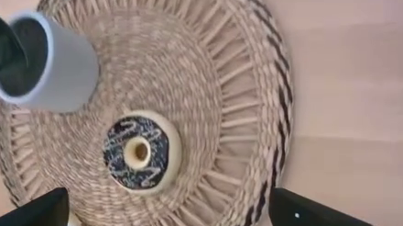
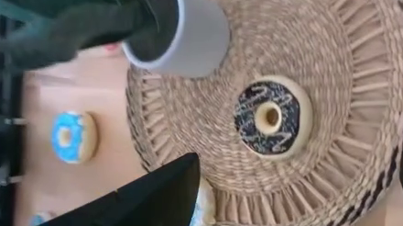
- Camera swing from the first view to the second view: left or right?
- Left
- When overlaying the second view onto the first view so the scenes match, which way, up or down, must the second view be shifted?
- Down
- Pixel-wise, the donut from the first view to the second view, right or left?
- Right
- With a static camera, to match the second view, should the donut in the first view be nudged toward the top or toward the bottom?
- Toward the top
